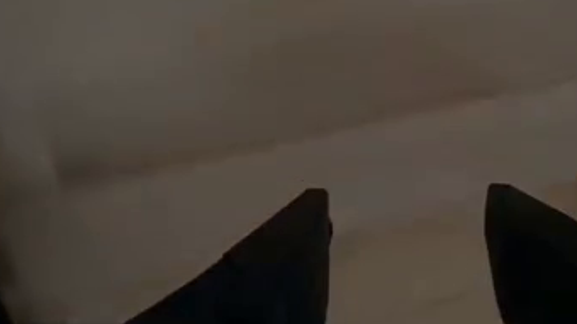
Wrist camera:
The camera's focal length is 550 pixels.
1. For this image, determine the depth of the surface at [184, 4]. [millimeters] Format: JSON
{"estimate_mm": 224}
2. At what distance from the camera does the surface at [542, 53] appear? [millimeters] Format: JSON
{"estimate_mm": 226}
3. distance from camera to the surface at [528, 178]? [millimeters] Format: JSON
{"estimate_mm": 247}
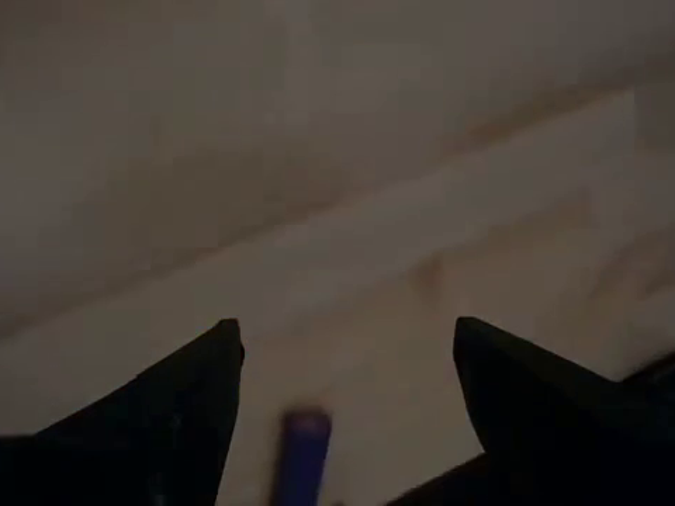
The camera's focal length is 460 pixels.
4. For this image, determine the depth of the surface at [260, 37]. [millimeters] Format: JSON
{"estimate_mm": 187}
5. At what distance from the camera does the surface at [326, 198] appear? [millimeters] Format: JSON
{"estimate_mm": 218}
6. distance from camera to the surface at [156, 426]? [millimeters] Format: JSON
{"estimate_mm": 59}
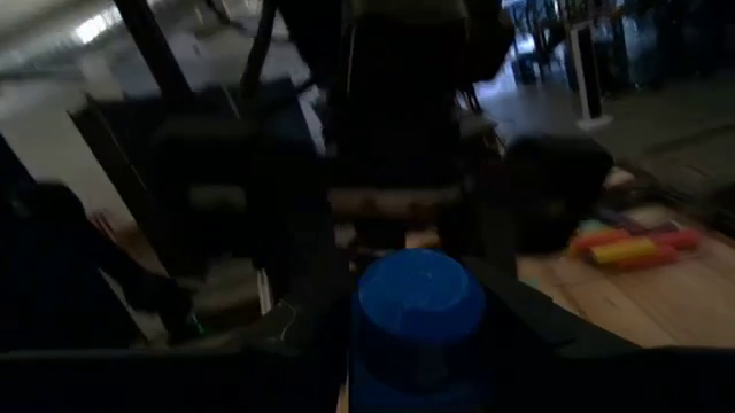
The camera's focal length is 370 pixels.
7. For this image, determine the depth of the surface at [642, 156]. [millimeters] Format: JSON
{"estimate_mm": 2728}
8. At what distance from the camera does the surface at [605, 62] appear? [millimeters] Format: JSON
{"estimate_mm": 4008}
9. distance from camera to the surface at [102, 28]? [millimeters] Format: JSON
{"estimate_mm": 4132}
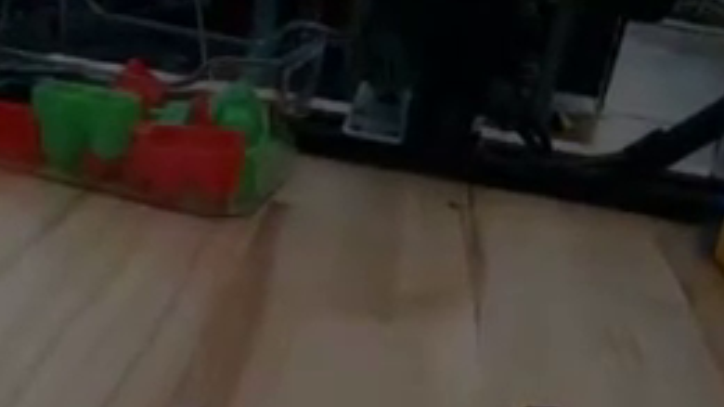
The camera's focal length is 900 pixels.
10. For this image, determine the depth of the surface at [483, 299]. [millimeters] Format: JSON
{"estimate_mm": 531}
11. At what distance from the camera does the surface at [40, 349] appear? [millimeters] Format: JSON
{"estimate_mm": 399}
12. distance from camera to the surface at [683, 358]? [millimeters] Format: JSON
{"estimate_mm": 504}
